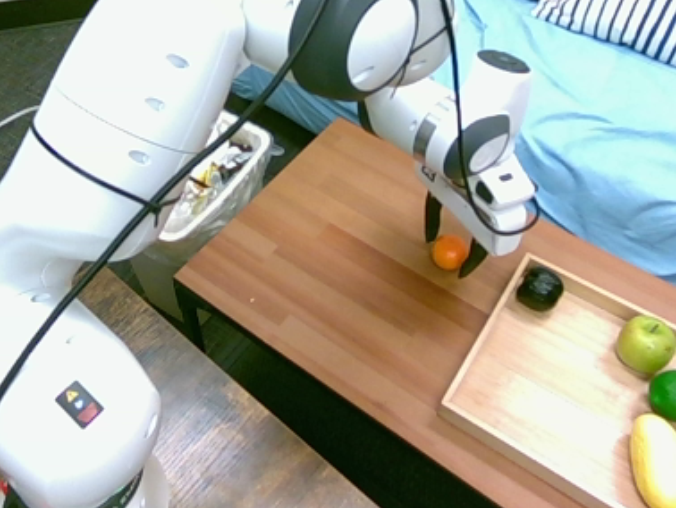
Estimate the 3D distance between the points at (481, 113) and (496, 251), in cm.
21.3
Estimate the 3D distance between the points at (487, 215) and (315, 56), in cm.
55.7
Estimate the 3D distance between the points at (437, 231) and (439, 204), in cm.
5.8
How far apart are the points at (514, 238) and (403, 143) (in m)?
0.21
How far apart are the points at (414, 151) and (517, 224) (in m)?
0.19
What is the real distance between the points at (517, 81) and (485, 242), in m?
0.23
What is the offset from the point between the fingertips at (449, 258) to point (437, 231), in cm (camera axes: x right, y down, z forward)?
-1.5, -3.9, 1.8
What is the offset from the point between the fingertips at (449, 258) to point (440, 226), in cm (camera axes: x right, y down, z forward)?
-1.1, -4.8, 1.3
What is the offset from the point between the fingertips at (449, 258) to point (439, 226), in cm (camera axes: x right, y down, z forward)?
-1.4, -4.8, 1.1
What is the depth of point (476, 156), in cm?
82.6
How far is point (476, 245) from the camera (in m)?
0.99
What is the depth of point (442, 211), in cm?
107.1
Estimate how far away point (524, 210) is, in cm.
92.3
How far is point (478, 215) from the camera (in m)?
0.96
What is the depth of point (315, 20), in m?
0.46
